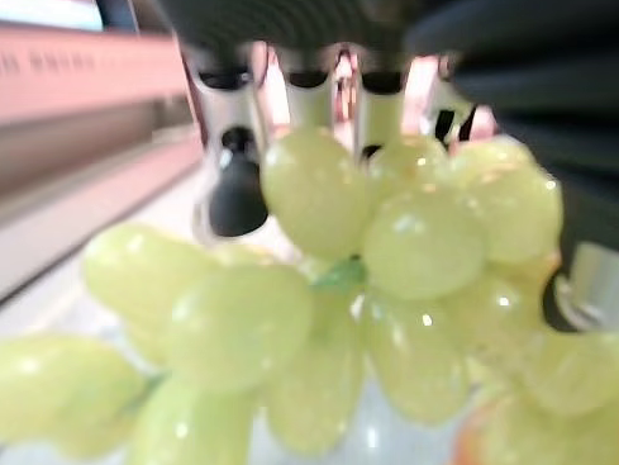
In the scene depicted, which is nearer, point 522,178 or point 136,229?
point 522,178

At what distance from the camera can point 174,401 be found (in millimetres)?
91

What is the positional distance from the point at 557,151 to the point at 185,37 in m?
0.08

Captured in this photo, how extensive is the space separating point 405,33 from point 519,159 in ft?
0.18

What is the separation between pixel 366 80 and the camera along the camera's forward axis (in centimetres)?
12.6

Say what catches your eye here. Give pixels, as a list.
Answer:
- grapes (360, 288)

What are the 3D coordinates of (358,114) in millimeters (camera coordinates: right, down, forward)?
(18, -41, 140)

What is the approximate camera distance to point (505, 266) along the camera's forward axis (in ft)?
0.33

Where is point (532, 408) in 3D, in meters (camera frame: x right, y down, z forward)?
(0.062, 0.050, 0.104)

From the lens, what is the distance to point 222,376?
89 millimetres

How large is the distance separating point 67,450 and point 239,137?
0.322 ft

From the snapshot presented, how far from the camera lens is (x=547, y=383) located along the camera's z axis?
9.3 centimetres

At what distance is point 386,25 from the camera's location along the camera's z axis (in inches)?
3.23

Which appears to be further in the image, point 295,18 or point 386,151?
point 386,151

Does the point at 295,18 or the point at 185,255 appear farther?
the point at 185,255

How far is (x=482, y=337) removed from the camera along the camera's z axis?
100 millimetres

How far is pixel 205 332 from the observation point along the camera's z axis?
0.284 ft

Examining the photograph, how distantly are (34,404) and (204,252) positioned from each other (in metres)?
0.05
